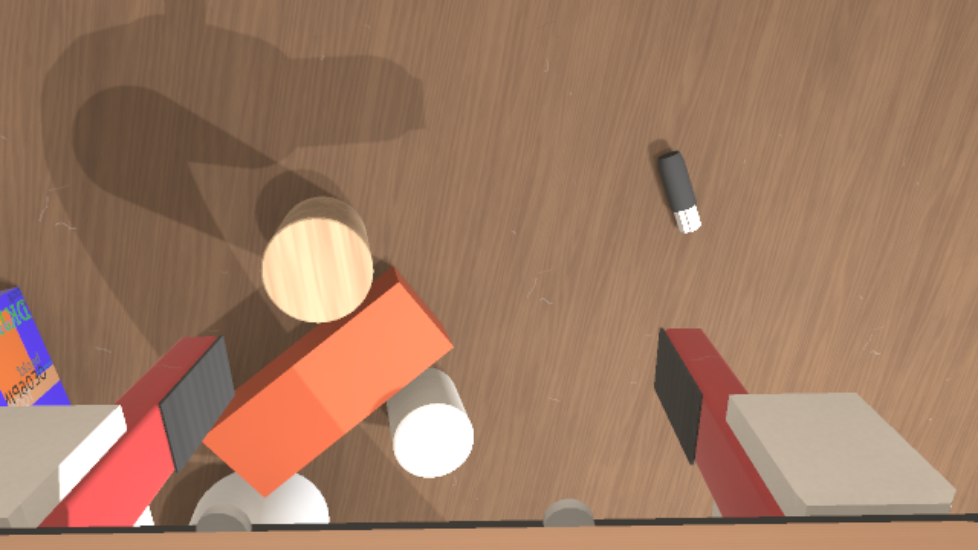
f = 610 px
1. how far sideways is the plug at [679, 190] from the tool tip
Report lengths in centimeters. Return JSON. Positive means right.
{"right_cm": 12.3}
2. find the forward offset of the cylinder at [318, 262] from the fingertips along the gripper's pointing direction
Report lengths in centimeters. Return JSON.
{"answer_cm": 14.3}
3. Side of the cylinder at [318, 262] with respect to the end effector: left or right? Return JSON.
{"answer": "left"}
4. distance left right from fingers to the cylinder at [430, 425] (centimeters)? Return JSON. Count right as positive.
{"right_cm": -2.2}
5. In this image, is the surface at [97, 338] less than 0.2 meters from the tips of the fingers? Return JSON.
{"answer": false}
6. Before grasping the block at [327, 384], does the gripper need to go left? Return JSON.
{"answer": true}
